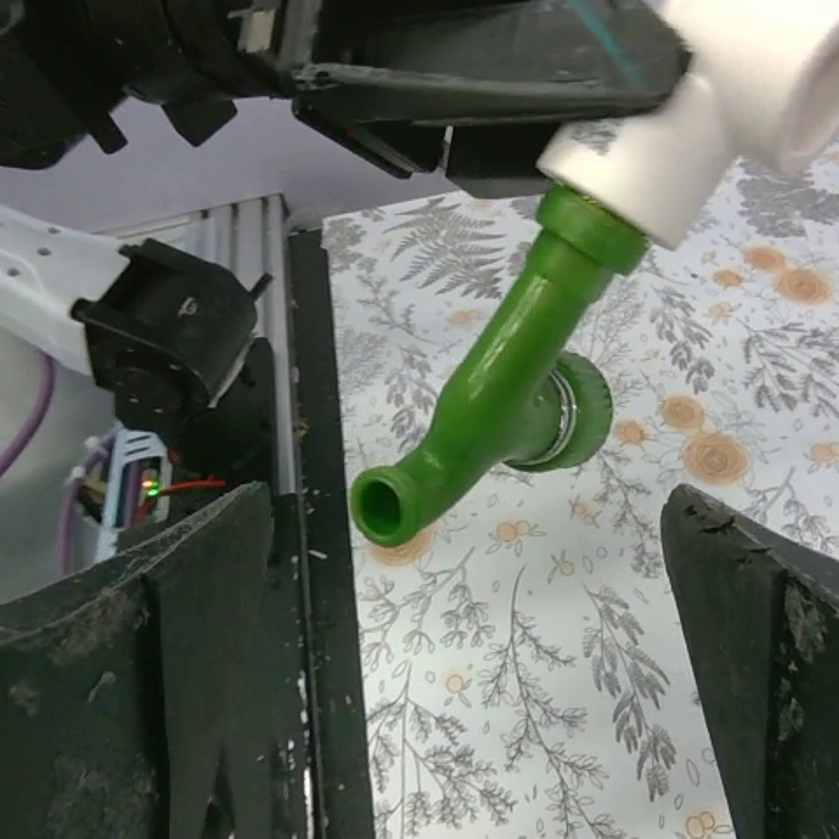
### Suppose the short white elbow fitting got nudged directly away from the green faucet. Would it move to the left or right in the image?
right

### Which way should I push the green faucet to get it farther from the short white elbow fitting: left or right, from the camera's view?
left

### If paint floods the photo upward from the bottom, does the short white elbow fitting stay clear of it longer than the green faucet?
yes

